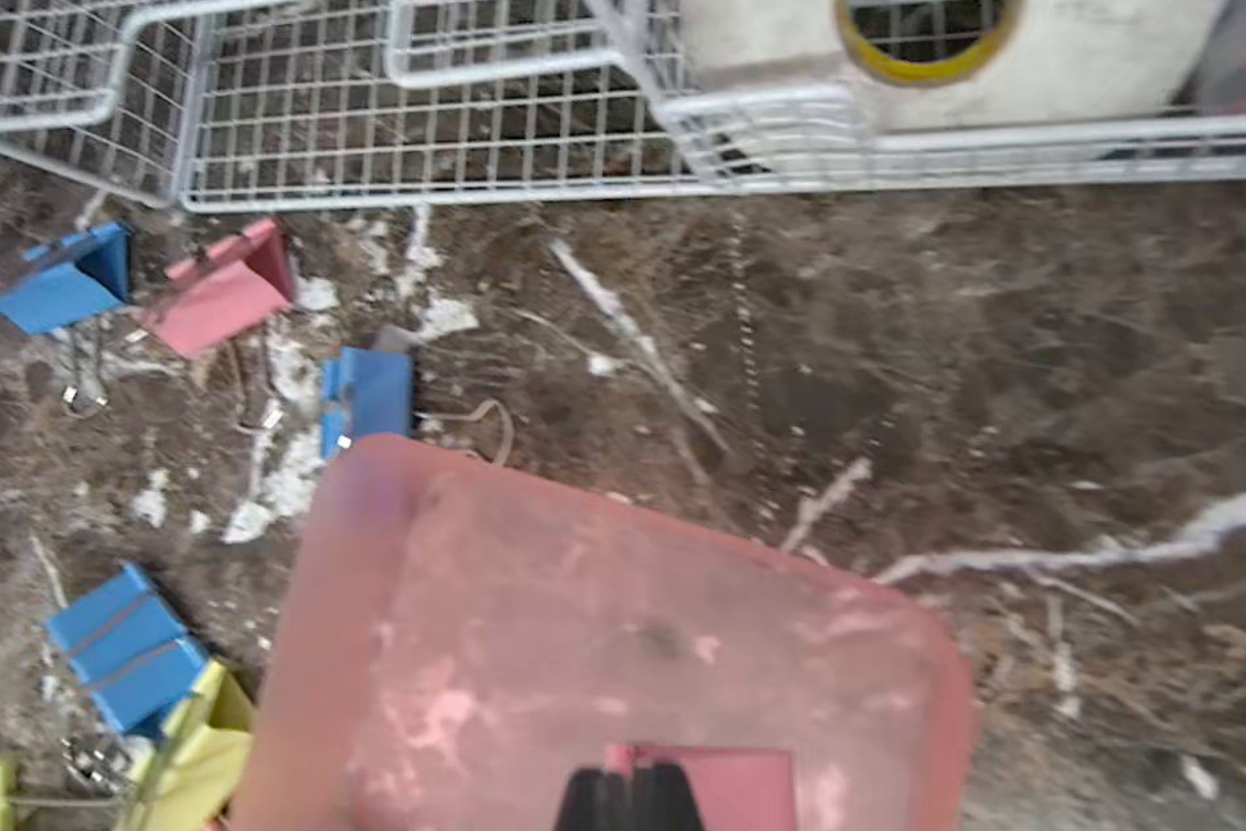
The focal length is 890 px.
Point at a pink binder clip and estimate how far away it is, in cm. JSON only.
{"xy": [231, 290], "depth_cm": 31.3}
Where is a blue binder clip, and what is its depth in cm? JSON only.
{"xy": [134, 655], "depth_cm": 30.4}
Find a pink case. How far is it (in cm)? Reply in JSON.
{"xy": [513, 622], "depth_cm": 27.5}
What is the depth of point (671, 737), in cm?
25.2
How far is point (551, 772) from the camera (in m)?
0.262
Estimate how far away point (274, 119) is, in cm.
34.1
